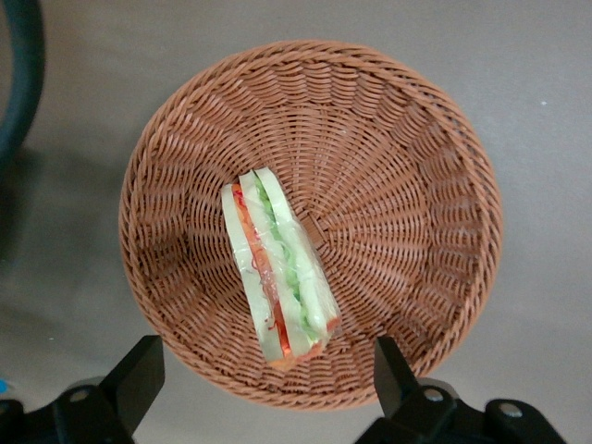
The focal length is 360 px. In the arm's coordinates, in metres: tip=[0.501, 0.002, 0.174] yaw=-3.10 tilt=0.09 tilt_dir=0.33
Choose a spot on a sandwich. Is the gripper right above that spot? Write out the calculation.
Sandwich: pixel (278, 273)
Spot straight below the gripper: (287, 287)
Offset right in the picture ≈ -0.007 m
Offset up in the picture ≈ 0.006 m
Picture right, in the arm's axes = (cos(yaw), sin(yaw)) = (cos(-3.10), sin(-3.10)) = (-0.999, -0.042)
Picture up, in the arm's axes = (-sin(yaw), cos(yaw)) = (0.042, -0.999)
Move = offset right × picture right + offset up × picture up = -0.007 × (-0.999, -0.042) + 0.006 × (0.042, -0.999) = (0.007, -0.006) m
New position = tip + move = (0.501, 0.002) + (0.007, -0.006) = (0.508, -0.004) m
Length of the move = √(0.007² + (-0.006)²) = 0.009 m
Lined up (within 0.02 m)? 0.009 < 0.02, so yes
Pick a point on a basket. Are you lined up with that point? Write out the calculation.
Basket: pixel (417, 166)
Spot straight below the gripper: (287, 287)
Offset right in the picture ≈ 0.099 m
Offset up in the picture ≈ 0.073 m
Picture right, in the arm's axes = (cos(yaw), sin(yaw)) = (cos(-3.10), sin(-3.10)) = (-0.999, -0.042)
Picture up, in the arm's axes = (-sin(yaw), cos(yaw)) = (0.042, -0.999)
Move = offset right × picture right + offset up × picture up = 0.099 × (-0.999, -0.042) + 0.073 × (0.042, -0.999) = (-0.096, -0.077) m
New position = tip + move = (0.501, 0.002) + (-0.096, -0.077) = (0.405, -0.075) m
Length of the move = √((-0.096)² + (-0.077)²) = 0.123 m
Lined up (within 0.02 m)? 0.123 ≥ 0.02, so no
